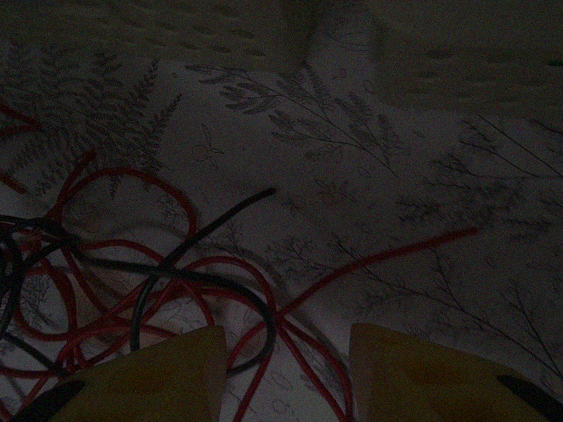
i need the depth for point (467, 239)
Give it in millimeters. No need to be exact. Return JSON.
{"value_mm": 137}

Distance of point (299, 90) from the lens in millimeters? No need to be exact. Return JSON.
{"value_mm": 152}

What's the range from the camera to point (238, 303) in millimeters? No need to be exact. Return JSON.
{"value_mm": 154}

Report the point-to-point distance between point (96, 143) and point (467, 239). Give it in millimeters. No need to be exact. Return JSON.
{"value_mm": 178}

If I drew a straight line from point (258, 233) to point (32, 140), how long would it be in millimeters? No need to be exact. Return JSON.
{"value_mm": 133}

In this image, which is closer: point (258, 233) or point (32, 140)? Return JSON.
{"value": "point (258, 233)"}

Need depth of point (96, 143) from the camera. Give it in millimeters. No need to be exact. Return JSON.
{"value_mm": 172}

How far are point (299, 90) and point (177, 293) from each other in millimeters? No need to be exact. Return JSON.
{"value_mm": 107}

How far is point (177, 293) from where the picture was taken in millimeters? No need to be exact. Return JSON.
{"value_mm": 157}

